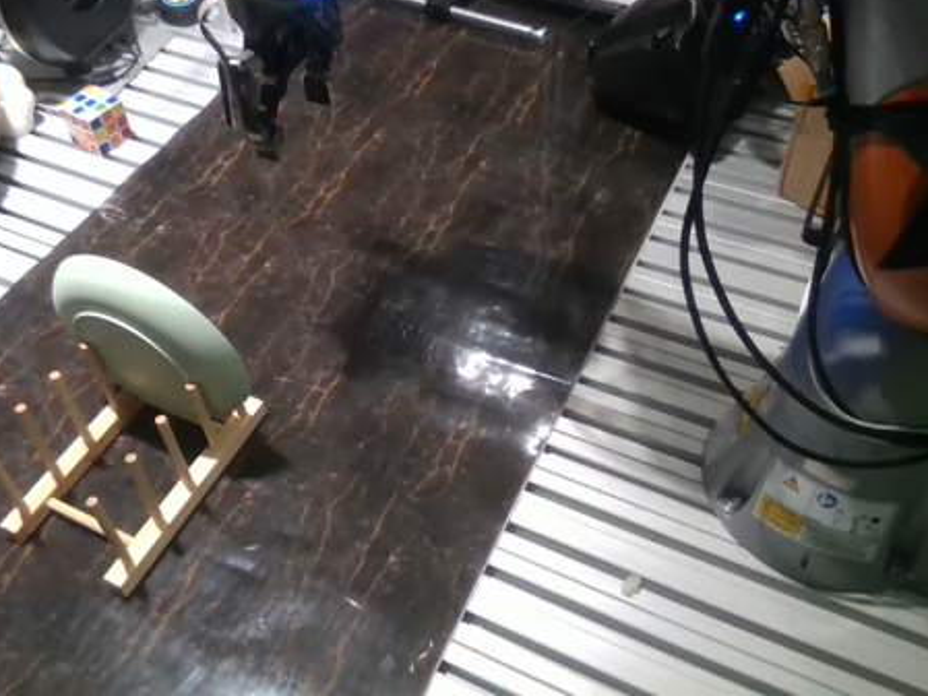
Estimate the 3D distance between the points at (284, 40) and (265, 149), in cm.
9.0
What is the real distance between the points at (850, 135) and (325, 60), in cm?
45.5
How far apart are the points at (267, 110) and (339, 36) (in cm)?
11.5
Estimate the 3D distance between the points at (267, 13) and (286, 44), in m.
0.04
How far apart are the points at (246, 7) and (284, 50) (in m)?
0.05
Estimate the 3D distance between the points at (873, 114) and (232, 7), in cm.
46.0
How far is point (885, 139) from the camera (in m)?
0.48
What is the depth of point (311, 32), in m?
0.77
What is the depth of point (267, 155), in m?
0.79
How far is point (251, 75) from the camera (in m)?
0.72
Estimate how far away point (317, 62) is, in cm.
82.6
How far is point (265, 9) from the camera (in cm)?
70.6
